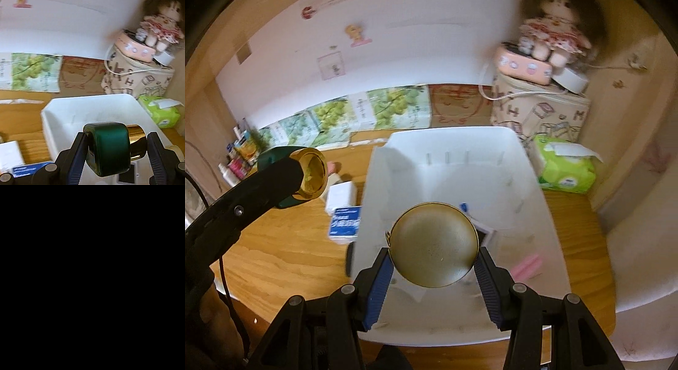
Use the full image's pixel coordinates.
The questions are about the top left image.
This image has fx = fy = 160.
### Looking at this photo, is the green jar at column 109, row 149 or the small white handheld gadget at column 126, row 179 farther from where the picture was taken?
small white handheld gadget

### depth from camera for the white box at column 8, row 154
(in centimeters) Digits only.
26

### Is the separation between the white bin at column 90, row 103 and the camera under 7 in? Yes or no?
no

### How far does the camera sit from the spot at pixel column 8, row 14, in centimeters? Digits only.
34

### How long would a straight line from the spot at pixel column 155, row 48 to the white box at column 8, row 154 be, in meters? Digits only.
0.46

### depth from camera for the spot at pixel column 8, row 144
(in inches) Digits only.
11

